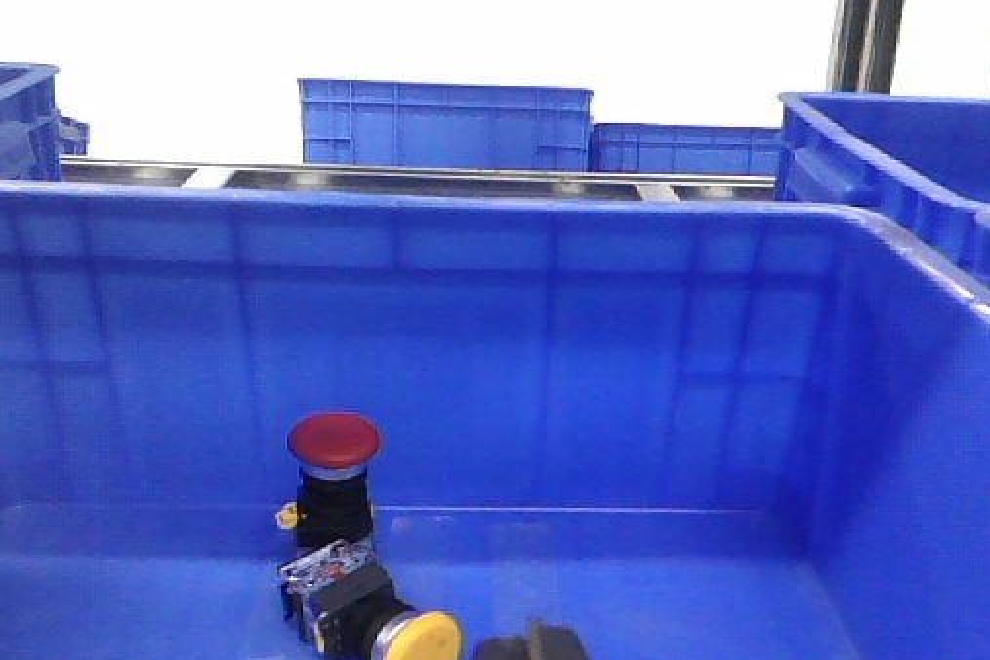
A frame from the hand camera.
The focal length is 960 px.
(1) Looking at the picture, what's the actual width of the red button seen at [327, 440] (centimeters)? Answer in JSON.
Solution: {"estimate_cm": 3.8}
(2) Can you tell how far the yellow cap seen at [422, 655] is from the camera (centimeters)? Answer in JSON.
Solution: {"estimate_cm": 37.2}
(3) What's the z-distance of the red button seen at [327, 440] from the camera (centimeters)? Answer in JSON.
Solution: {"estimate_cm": 40.8}
